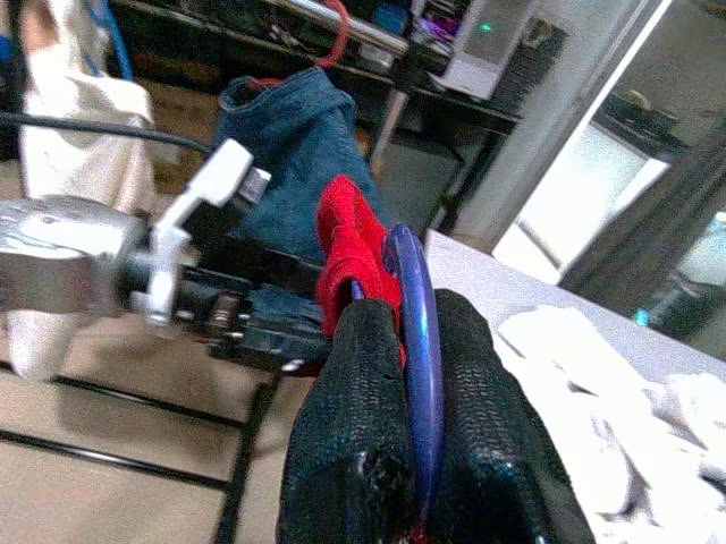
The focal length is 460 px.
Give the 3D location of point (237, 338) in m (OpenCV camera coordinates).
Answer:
(-0.062, 0.035, 0.230)

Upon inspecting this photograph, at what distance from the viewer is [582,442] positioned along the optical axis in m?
0.345

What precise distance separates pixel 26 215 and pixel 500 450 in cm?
26.2

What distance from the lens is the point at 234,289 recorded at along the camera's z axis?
9.77 inches

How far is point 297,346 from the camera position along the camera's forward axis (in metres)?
0.226

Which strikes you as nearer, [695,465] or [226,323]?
[226,323]

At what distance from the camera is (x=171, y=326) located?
24.8 cm

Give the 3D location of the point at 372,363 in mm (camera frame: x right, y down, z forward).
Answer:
(2, 14, 67)

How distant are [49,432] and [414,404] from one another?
109.7 cm

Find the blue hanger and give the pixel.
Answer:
(418, 328)

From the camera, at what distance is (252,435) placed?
985 mm

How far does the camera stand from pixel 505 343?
1.533 feet

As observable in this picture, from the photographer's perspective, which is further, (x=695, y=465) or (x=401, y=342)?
(x=695, y=465)

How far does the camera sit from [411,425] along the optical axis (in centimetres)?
6.3

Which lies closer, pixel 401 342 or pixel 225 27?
pixel 401 342

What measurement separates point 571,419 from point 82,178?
21.36 inches

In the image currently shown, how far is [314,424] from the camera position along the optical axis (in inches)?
2.45

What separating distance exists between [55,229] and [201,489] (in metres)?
0.846
